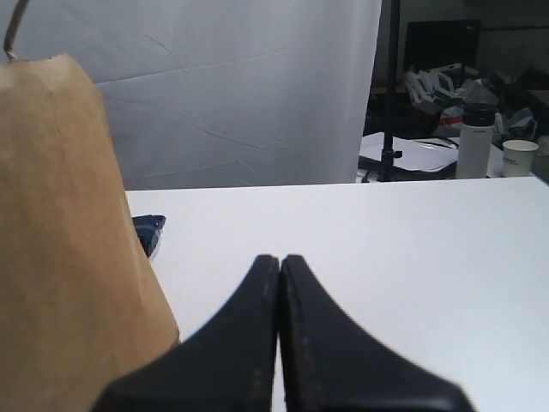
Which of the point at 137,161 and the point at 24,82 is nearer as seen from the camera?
the point at 24,82

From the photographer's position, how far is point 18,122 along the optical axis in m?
0.159

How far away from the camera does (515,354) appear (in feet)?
1.251

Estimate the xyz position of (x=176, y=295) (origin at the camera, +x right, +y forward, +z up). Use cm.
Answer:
(-11.0, 47.7, -12.1)

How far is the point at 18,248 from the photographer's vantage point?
16.0 centimetres

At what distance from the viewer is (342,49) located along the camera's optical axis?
92.2 cm

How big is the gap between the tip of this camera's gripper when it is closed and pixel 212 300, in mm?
363

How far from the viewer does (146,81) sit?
0.973 meters

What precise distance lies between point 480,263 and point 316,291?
0.482m

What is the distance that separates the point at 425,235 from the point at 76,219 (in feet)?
1.576

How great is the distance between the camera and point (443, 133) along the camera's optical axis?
2430 millimetres

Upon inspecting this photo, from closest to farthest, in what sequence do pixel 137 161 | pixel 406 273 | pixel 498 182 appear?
pixel 406 273 < pixel 498 182 < pixel 137 161

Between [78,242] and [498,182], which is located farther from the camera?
[498,182]

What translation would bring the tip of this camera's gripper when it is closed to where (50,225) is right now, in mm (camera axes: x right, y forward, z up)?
(-93, 54, 19)

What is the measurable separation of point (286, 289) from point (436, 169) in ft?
3.322

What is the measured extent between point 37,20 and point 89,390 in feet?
3.055

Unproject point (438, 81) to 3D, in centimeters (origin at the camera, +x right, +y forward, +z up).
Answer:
(111.6, 288.2, 72.0)

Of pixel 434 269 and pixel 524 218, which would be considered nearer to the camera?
pixel 434 269

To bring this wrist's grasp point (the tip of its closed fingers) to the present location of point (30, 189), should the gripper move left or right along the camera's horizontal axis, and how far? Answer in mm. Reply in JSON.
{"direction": "left", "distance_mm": 95}

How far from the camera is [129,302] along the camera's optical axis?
0.756ft

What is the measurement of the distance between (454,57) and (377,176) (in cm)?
238.1

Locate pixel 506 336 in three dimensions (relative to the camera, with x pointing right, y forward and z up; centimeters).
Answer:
(21.9, 40.1, -13.9)

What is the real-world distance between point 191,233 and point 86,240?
0.410 metres

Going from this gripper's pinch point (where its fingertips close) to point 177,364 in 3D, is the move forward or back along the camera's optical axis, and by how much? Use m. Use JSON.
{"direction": "back", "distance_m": 0.057}

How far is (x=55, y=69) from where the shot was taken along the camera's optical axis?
18.8cm

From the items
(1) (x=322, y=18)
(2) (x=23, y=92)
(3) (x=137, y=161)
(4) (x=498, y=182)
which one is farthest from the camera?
(3) (x=137, y=161)

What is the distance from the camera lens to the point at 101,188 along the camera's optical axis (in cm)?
21.3
